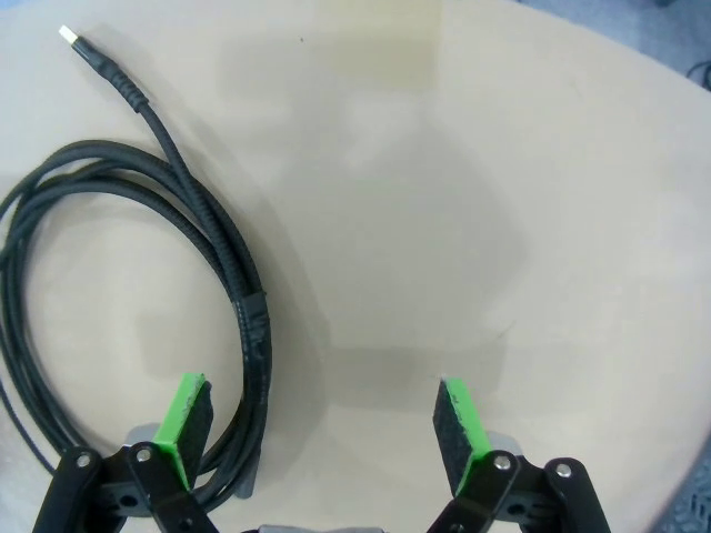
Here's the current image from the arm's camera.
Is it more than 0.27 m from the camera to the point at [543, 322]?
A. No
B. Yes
A
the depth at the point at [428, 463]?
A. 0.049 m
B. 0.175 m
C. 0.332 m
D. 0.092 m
B
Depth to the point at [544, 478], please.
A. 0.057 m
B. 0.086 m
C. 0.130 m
B
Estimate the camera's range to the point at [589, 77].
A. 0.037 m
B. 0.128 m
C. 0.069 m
B
